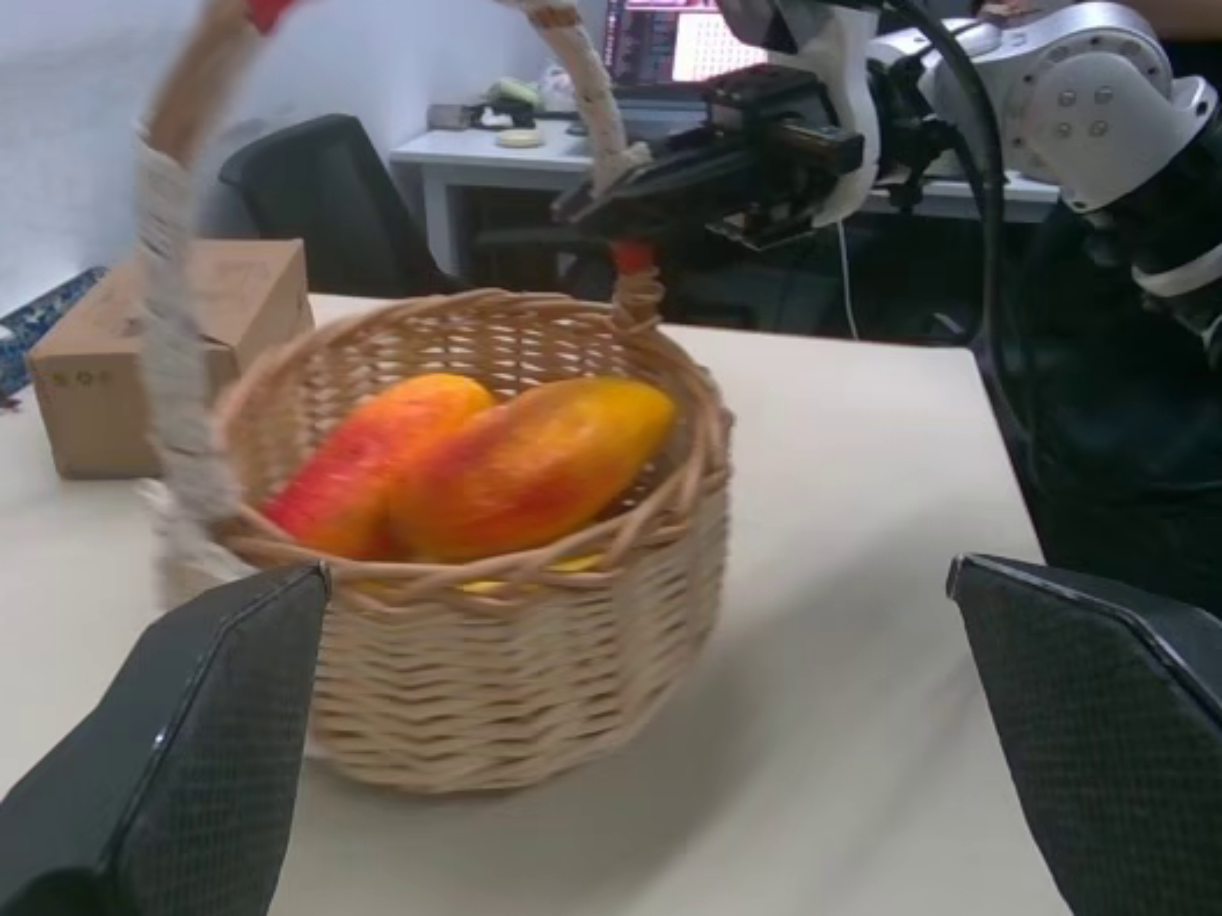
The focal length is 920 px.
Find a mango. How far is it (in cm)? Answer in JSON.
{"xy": [534, 467], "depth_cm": 31.7}
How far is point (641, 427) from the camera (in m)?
0.334
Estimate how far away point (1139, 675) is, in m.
0.071
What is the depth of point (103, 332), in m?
0.541
